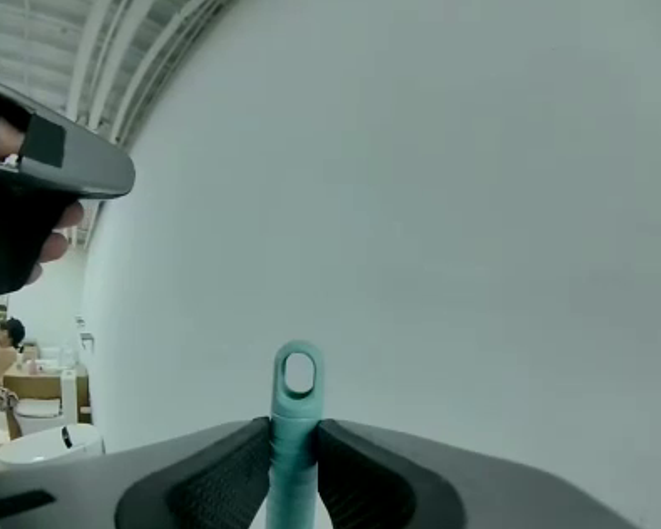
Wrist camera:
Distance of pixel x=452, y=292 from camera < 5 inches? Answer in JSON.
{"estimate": false}

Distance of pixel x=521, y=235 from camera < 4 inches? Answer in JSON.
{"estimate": false}

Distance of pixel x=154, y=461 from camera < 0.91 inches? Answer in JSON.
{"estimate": false}

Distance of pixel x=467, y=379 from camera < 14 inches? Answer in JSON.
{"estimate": true}

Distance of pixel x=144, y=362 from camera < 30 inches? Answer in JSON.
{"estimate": true}

